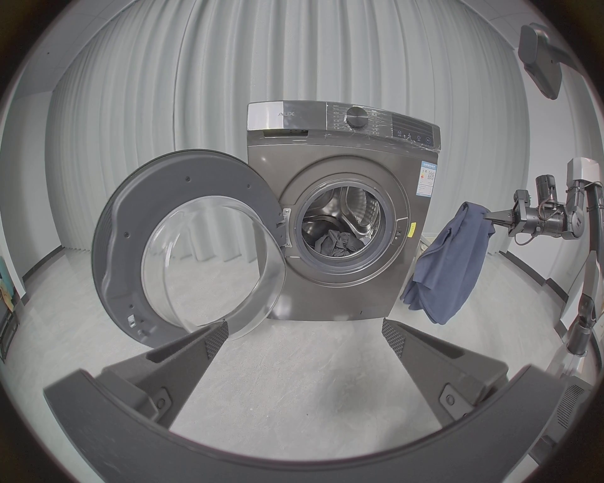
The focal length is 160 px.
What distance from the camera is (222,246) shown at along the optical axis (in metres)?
1.043

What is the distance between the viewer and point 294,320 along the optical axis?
2.291 ft

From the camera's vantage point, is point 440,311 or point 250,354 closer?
point 440,311

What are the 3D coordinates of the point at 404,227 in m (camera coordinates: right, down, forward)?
(0.349, -0.048, 0.500)

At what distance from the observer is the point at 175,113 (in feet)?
2.180

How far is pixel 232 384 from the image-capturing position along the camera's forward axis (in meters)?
0.433

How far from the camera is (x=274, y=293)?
1.226 feet

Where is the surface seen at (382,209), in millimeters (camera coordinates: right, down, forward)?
(257, -102, 489)

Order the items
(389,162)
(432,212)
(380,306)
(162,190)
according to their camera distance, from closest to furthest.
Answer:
(162,190), (389,162), (380,306), (432,212)

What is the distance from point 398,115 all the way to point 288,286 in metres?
0.670

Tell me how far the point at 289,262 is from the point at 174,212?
1.326ft

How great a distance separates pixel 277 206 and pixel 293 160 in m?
0.134

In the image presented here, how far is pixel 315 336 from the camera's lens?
643 mm

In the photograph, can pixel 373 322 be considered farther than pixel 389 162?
Yes

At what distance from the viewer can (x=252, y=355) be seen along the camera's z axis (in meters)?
0.550

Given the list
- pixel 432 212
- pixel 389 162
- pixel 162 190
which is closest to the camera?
pixel 162 190

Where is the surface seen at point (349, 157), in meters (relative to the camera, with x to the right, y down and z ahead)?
(0.130, -0.232, 0.413)

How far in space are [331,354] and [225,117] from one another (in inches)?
51.10

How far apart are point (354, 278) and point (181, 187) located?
58.5 cm

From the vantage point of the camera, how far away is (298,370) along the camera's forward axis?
19.92 inches

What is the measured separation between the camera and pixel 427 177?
0.416m

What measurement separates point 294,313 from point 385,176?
24.59 inches
